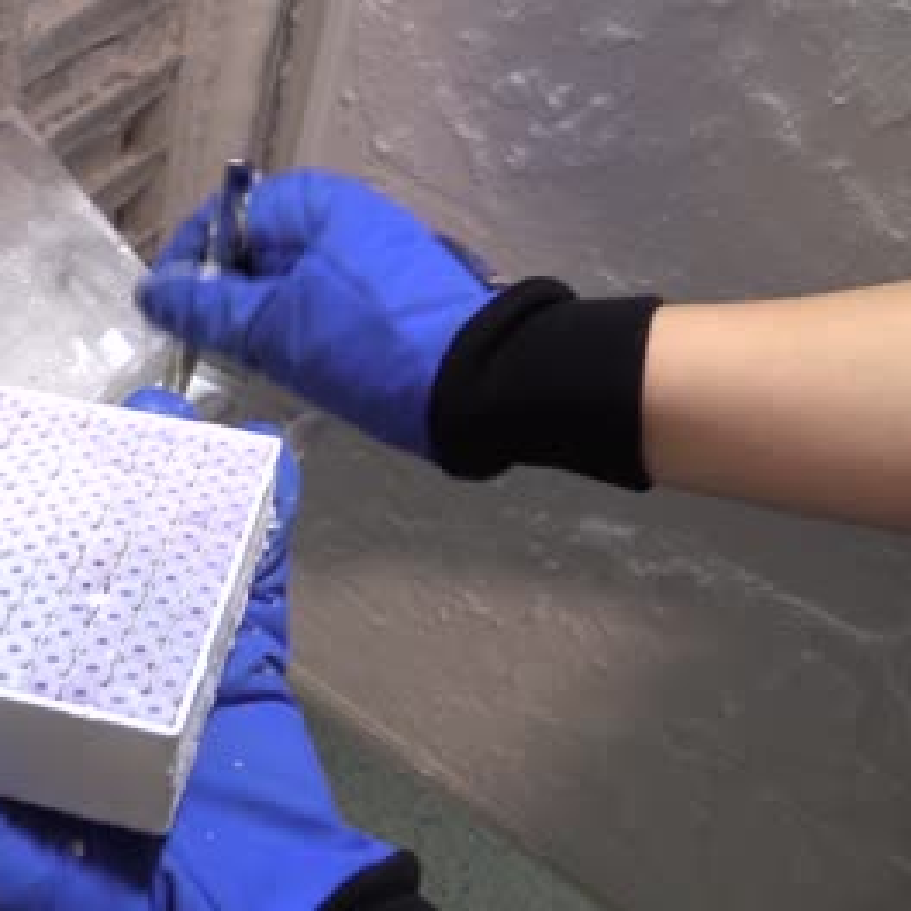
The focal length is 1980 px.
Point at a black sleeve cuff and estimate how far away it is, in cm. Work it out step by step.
Location: (546, 388)
Edge pixels: (433, 422), (643, 353)
Size in pixels = √((643 - 433)² + (422 - 353)²) = 221 px
Actual size ≈ 6.9 cm
Distance from the camera = focal length · actual size / size in pixels = 1980 · 6.9 / 221 = 61.8 cm
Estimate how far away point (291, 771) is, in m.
0.615
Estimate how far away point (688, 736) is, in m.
0.862
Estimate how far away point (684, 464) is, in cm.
61.5
